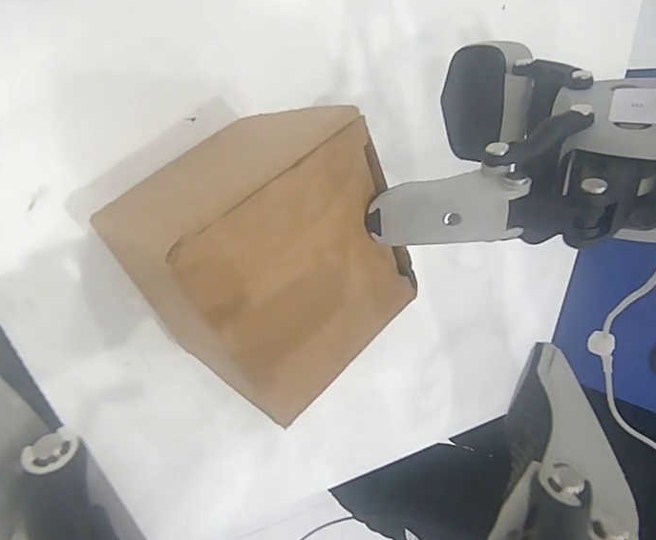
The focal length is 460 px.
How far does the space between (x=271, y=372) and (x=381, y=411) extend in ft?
0.687

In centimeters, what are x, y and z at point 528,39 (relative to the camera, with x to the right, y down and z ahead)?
(14.1, -16.2, 34.4)

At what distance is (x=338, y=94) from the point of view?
0.244 metres

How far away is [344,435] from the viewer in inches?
12.33

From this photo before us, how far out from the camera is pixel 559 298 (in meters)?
0.496

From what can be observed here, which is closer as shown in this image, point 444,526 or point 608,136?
point 608,136

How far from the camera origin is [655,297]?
21.48 inches

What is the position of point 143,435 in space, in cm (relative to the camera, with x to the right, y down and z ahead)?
(-9.0, 8.0, 21.1)

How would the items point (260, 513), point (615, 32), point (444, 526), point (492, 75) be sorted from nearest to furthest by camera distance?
point (492, 75) < point (260, 513) < point (615, 32) < point (444, 526)

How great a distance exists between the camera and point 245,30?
204mm

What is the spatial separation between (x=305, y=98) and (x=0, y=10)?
0.126 metres

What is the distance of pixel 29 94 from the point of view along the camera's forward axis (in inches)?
6.17

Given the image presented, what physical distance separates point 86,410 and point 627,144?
232mm

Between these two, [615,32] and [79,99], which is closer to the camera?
[79,99]

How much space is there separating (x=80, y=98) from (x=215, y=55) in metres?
0.059

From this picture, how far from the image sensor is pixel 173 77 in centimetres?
18.8

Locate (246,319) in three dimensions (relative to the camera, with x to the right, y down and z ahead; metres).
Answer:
(-0.025, 0.015, 0.138)

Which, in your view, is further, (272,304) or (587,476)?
(272,304)

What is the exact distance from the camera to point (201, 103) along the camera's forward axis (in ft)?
0.649

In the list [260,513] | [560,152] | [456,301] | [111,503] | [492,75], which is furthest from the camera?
[456,301]

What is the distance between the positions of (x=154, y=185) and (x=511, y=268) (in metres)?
0.327

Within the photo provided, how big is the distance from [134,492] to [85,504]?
0.556 feet

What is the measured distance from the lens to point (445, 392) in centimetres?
39.0
